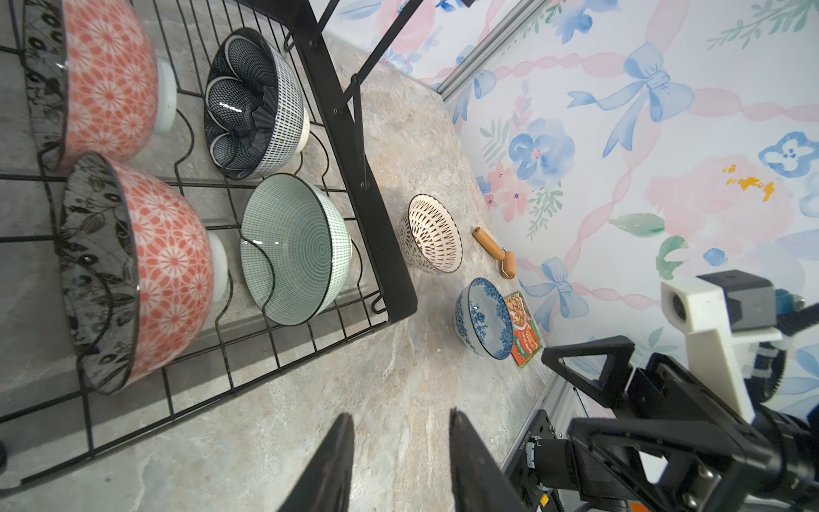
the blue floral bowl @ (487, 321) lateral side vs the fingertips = right
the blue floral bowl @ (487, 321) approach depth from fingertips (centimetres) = 32.4
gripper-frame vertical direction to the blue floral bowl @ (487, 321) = down
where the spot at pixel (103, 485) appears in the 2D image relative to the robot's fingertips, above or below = below
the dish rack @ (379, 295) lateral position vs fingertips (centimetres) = left: 2.8
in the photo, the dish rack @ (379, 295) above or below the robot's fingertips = above
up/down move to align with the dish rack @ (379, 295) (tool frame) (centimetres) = down: 10.3
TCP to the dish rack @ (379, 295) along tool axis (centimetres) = 22.7
